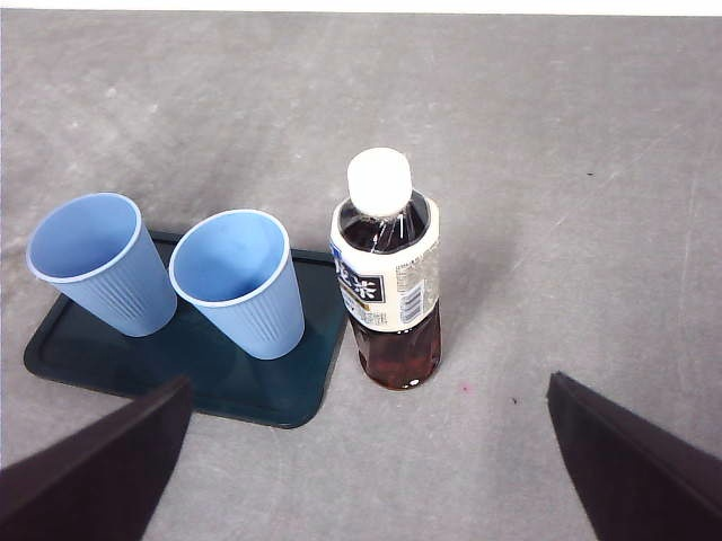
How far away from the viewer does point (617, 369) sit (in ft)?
1.275

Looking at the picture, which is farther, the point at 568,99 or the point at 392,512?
the point at 568,99

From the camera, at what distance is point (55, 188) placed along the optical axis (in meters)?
0.564

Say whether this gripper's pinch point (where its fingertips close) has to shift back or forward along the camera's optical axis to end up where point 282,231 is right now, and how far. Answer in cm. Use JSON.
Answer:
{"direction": "forward", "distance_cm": 23.0}

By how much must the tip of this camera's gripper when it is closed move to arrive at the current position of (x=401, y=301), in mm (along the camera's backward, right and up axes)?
(-164, 17, 11)

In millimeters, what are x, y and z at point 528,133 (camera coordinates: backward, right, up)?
(-543, 169, 144)

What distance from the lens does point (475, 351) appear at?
40.8 centimetres

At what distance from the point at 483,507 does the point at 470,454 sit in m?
0.035

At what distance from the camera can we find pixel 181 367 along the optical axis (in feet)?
1.374

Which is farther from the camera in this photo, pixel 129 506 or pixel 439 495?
pixel 439 495

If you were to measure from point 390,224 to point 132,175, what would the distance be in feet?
1.376

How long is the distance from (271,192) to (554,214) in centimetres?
28.3

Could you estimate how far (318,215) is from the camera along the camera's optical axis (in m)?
0.506

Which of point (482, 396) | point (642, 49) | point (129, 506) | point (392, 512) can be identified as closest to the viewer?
point (129, 506)

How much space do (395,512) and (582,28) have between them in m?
0.604

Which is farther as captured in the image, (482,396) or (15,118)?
(15,118)

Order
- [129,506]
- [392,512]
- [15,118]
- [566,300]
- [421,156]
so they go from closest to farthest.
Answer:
[129,506]
[392,512]
[566,300]
[421,156]
[15,118]

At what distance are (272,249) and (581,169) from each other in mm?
320

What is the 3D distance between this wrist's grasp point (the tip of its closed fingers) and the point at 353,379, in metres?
0.287

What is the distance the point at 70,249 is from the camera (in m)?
0.401

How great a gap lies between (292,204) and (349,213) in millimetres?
262

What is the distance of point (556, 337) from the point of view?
16.05 inches

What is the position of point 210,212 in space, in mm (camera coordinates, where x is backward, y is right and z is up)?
(-522, -164, 58)

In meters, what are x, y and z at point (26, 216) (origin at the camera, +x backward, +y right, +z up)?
(-0.543, -0.365, 0.055)

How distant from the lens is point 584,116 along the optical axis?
54.9cm

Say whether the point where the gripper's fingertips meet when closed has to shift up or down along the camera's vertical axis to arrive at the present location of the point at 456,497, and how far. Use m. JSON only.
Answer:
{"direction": "down", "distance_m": 0.127}

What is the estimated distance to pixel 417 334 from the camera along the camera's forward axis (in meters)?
0.329
